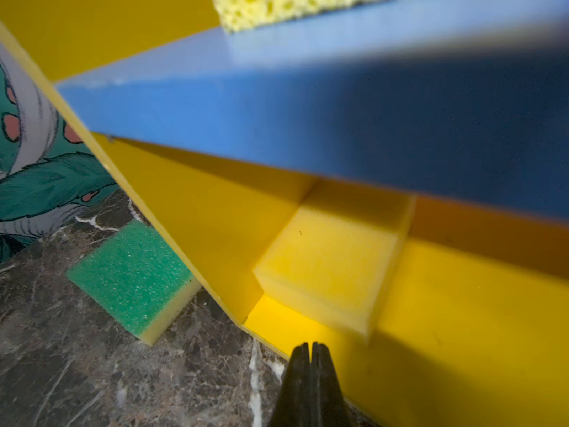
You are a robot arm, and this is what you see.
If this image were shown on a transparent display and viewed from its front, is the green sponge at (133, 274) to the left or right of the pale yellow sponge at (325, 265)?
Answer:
Left
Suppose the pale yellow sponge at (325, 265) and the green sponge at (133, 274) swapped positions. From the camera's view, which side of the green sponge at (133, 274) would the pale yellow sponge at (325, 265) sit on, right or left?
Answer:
Left
